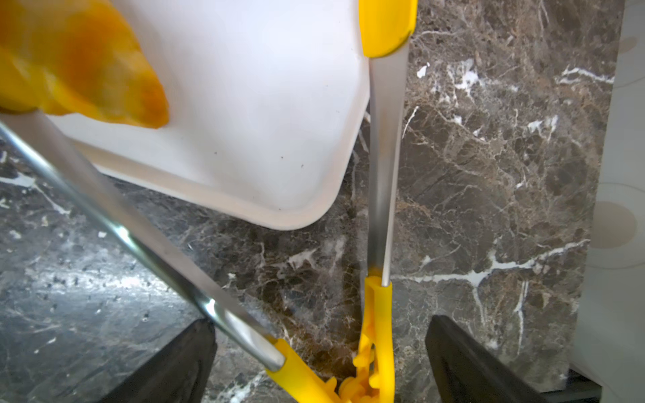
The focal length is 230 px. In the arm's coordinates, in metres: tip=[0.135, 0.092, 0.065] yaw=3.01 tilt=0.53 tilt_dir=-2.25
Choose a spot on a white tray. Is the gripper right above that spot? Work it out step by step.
White tray: pixel (260, 68)
Where the gripper would land: (296, 278)
Gap right in the picture ≈ -0.025 m
Gap up in the picture ≈ 0.125 m
Picture right, in the arm's axes = (cos(yaw), sin(yaw)) = (cos(3.01), sin(3.01)) = (-0.991, 0.131)
Picture up, in the arm's axes = (-sin(yaw), cos(yaw)) = (-0.131, -0.991)
Move = gap right × picture right + gap up × picture up = -0.025 × (-0.991, 0.131) + 0.125 × (-0.131, -0.991) = (0.008, -0.127) m
Goal = tip + move = (0.135, 0.092) + (0.008, -0.127) = (0.143, -0.035) m
Length of the move = √(0.008² + (-0.127)²) = 0.127 m
Lined up (within 0.02 m)? 0.127 ≥ 0.02, so no
